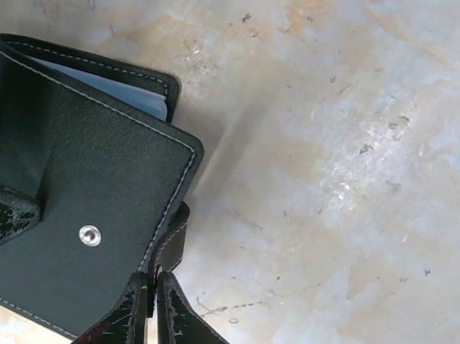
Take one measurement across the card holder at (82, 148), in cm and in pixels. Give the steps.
Physical size ≈ 11.4 cm
Edge pixels: (47, 326), (107, 58)
Size in pixels = √((107 − 47)² + (326 − 58)²) = 275 px
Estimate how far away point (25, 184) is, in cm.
16.5
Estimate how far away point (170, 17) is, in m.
0.148
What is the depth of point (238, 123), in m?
0.157
